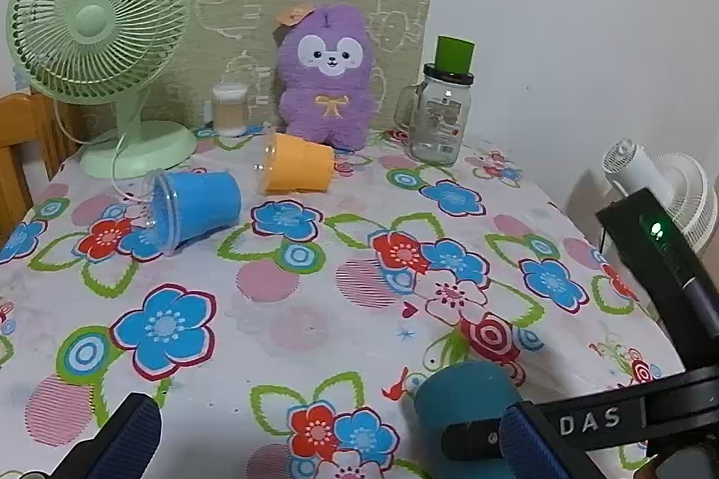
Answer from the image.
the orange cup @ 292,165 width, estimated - 3.1 inches
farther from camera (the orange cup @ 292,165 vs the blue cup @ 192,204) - the orange cup
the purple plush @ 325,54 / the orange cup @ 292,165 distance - 8.2 inches
